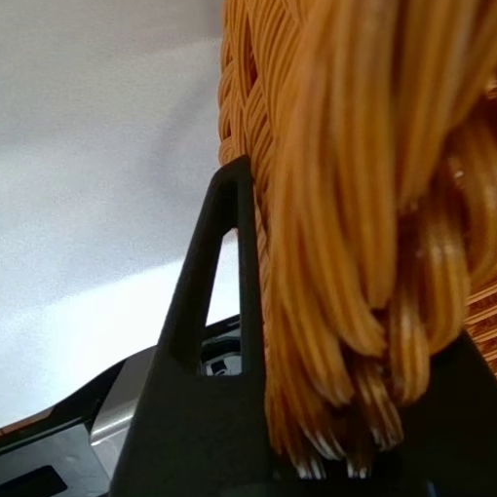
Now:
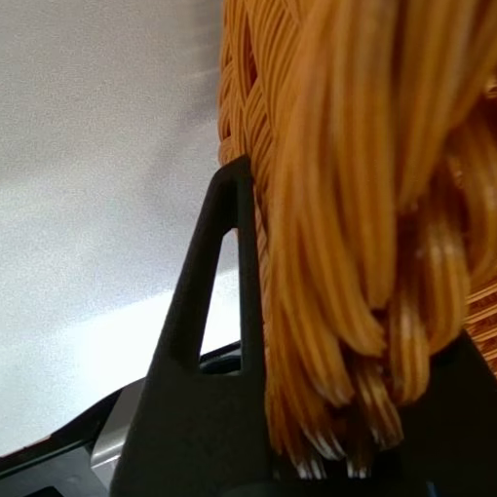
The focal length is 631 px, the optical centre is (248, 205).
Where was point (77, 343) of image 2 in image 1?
[78, 315]
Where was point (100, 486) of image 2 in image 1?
[98, 469]
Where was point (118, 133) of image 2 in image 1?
[122, 113]
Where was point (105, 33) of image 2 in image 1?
[113, 20]
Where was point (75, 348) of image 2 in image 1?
[76, 320]
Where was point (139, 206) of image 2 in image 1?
[140, 183]
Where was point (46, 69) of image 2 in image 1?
[59, 52]
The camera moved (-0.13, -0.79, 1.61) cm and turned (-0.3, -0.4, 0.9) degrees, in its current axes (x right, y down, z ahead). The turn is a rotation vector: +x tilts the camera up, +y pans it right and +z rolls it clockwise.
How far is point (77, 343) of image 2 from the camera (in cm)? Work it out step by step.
Same point in image 1: (78, 315)
Lens distortion: small
Corrected for the turn = (78, 315) rotated by (0.3, 0.4, -0.9) degrees = (85, 314)
Disparity in y = 314 - 343 = -29 px
Pixels from centre = 314 - 205 = 109 px
Depth = (focal length * move down - pixels from centre * move ahead) / disparity = (631 * (-0.79) - 109 * 1.61) / (-29) = (-498.49 - 175.49) / (-29) = -673.98 / (-29) = 23.2 cm
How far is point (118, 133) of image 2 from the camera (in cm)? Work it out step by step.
Same point in image 1: (122, 113)
Lens distortion: small
Corrected for the turn = (122, 113) rotated by (0.3, 0.4, -0.9) degrees = (125, 112)
Disparity in y = 112 - 133 = -21 px
Pixels from centre = 112 - 205 = -93 px
Depth = (focal length * move down - pixels from centre * move ahead) / disparity = (631 * (-0.79) - (-93) * 1.61) / (-21) = (-498.49 - (-149.73)) / (-21) = -348.76 / (-21) = 16.6 cm
